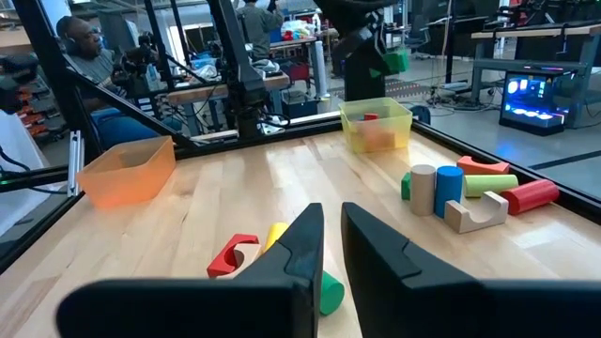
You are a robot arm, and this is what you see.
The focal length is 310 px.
If the blue cylinder at (449, 174) slid sideways at a constant speed, which way, left or right, would get it out of the photo later?
(A) left
(B) right
Answer:
A
To centre the green block at (406, 183) in view, should the wrist camera pan left or right?
(A) right
(B) left
Answer:
A
If the camera pans right, does the green block at (406, 183) leave the frame later or earlier than whatever is at the centre right now?
(A) earlier
(B) later
Answer:
B
